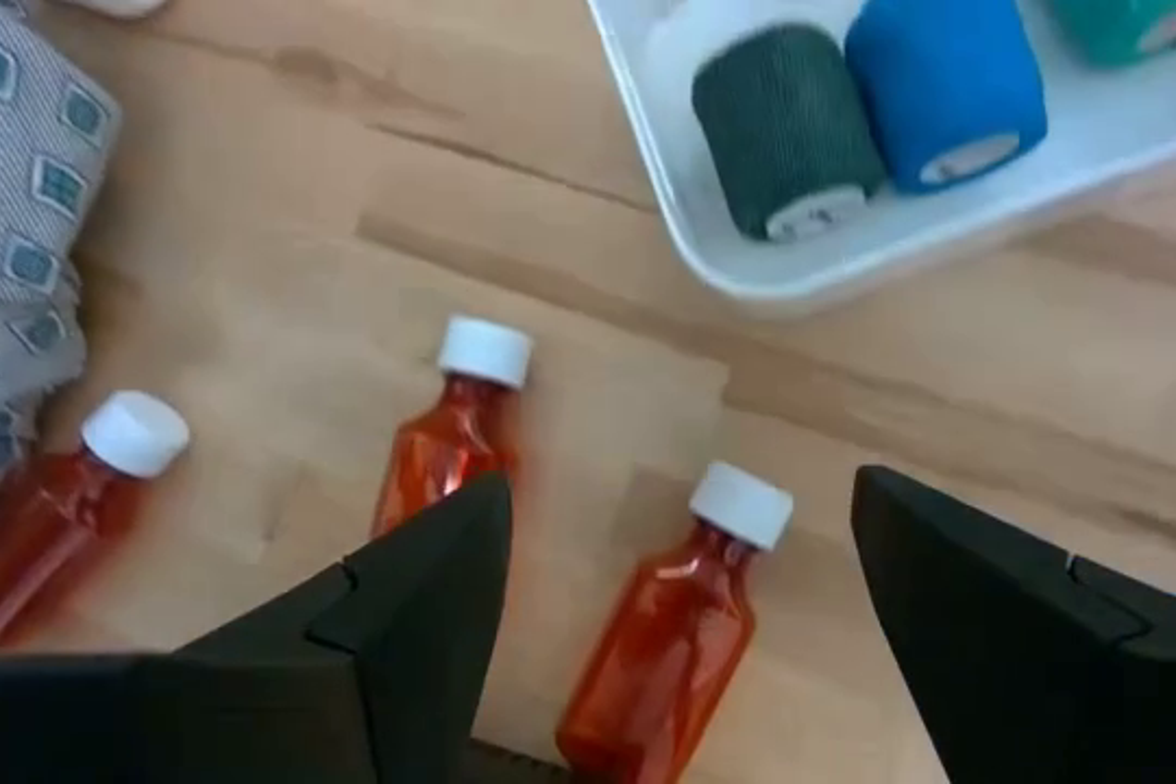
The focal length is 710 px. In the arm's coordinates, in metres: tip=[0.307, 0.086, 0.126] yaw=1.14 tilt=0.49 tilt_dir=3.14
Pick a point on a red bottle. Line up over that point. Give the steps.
Red bottle: at (676, 639)
Going straight down, the gripper lands at: (749, 480)
Gap right in the picture: about -0.023 m
Gap up in the picture: about -0.051 m
Picture right, in the arm's axes = (cos(yaw), sin(yaw)) = (cos(1.14), sin(1.14)) = (0.418, 0.909)
Picture up, in the arm's axes = (-sin(yaw), cos(yaw)) = (-0.909, 0.418)
Move = gap right * picture right + gap up * picture up = -0.023 * (0.418, 0.909) + (-0.051) * (-0.909, 0.418) = (0.037, -0.042) m
Goal = tip + move = (0.307, 0.086) + (0.037, -0.042) = (0.344, 0.044) m
Distance to move = sqrt(0.037^2 + (-0.042)^2) = 0.056 m
Lined up to begin with (within 0.02 m)? 0.056 >= 0.02, so no
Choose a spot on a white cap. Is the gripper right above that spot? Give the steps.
White cap: at (739, 504)
Going straight down, the gripper lands at: (749, 480)
Gap right in the picture: about -0.003 m
Gap up in the picture: about -0.008 m
Picture right, in the arm's axes = (cos(yaw), sin(yaw)) = (cos(1.14), sin(1.14)) = (0.418, 0.909)
Picture up, in the arm's axes = (-sin(yaw), cos(yaw)) = (-0.909, 0.418)
Move = gap right * picture right + gap up * picture up = -0.003 * (0.418, 0.909) + (-0.008) * (-0.909, 0.418) = (0.006, -0.006) m
Goal = tip + move = (0.307, 0.086) + (0.006, -0.006) = (0.313, 0.080) m
Distance to move = sqrt(0.006^2 + (-0.006)^2) = 0.008 m
Lined up (within 0.02 m)? 0.008 < 0.02, so yes
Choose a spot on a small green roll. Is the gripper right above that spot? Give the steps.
Small green roll: at (778, 107)
Going straight down, the gripper lands at: (749, 480)
Gap right in the picture: about 0.012 m
Gap up in the picture: about 0.109 m
Picture right, in the arm's axes = (cos(yaw), sin(yaw)) = (cos(1.14), sin(1.14)) = (0.418, 0.909)
Picture up, in the arm's axes = (-sin(yaw), cos(yaw)) = (-0.909, 0.418)
Move = gap right * picture right + gap up * picture up = 0.012 * (0.418, 0.909) + 0.109 * (-0.909, 0.418) = (-0.094, 0.056) m
Goal = tip + move = (0.307, 0.086) + (-0.094, 0.056) = (0.213, 0.142) m
Distance to move = sqrt((-0.094)^2 + 0.056^2) = 0.109 m
Lined up (within 0.02 m)? 0.109 >= 0.02, so no
